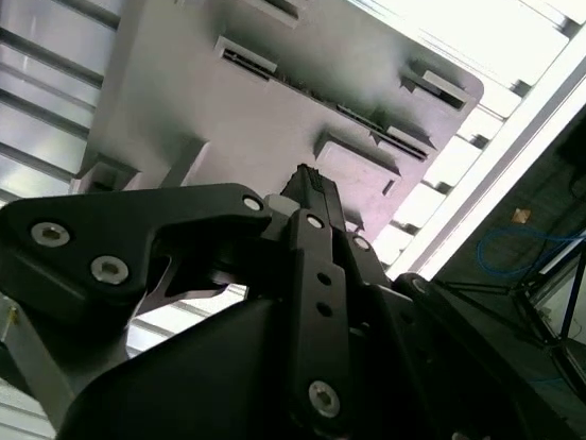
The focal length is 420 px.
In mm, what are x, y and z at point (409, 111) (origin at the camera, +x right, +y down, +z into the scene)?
(74, -69, 270)

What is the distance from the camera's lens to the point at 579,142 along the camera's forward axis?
1.127 m

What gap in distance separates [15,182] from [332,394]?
0.329 metres

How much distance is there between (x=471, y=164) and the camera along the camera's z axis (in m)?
0.295

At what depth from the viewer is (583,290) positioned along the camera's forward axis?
1241 millimetres

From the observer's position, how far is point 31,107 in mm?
280

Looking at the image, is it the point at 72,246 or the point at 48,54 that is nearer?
the point at 72,246

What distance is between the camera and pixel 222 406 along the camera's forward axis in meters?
0.063

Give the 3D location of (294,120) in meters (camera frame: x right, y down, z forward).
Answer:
(0.001, -0.065, 0.274)

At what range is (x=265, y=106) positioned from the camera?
0.270 metres

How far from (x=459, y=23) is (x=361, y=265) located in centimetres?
19.9

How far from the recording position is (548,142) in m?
0.286

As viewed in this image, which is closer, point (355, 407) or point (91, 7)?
point (355, 407)

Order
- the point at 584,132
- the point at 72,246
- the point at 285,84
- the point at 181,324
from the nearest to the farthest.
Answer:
the point at 72,246, the point at 285,84, the point at 181,324, the point at 584,132

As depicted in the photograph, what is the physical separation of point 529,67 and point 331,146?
13.0 cm

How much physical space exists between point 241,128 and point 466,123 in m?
0.149

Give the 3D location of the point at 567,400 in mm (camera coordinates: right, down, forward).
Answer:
(1110, 728, 1721)

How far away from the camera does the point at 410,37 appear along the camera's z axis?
0.254m

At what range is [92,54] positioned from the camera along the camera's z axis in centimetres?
26.1

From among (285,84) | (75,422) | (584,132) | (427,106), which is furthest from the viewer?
(584,132)

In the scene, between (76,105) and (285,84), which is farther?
(76,105)

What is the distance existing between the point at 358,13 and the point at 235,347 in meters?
0.224

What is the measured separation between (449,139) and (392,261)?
0.108 metres
